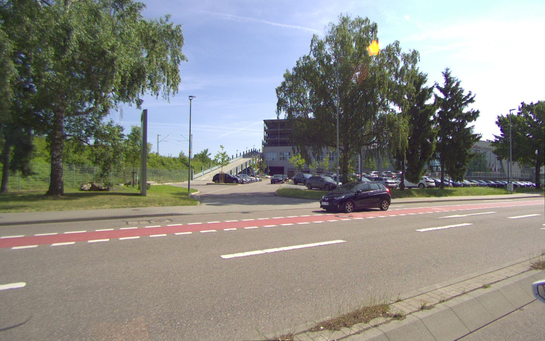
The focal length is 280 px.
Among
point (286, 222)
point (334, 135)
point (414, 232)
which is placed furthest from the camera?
point (334, 135)

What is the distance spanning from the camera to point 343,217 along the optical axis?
36.6 feet

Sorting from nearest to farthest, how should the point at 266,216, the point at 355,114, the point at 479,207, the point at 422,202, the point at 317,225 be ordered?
the point at 317,225 → the point at 266,216 → the point at 479,207 → the point at 422,202 → the point at 355,114

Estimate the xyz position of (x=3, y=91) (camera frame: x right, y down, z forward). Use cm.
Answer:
(-1021, -294, 1052)

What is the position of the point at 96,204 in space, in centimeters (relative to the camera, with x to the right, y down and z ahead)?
(-891, 151, 1395)

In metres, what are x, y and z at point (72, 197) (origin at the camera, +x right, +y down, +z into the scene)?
(-11.21, 1.34, 15.51)

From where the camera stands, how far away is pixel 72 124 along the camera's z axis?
1614cm

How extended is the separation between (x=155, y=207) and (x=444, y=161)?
3061 cm

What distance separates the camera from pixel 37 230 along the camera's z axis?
328 inches

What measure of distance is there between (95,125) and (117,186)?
285 inches

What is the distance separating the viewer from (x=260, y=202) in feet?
54.9

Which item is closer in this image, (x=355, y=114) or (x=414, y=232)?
(x=414, y=232)

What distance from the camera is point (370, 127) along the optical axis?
987 inches

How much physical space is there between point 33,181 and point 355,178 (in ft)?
94.9

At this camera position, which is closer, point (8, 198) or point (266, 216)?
point (266, 216)

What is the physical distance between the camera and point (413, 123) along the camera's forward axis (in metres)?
25.8

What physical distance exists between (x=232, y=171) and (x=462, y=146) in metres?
42.2

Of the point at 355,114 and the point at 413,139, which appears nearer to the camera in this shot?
the point at 355,114

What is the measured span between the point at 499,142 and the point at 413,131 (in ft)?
112

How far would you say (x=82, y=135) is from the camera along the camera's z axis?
55.1ft

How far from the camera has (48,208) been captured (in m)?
12.4

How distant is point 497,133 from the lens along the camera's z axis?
5173 cm

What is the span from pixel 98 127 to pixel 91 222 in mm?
8394
